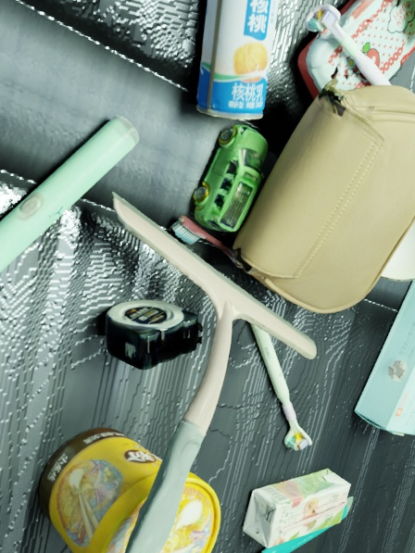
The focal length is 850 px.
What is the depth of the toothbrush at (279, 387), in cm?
84.9
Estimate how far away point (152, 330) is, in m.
0.661
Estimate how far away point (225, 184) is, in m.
0.688
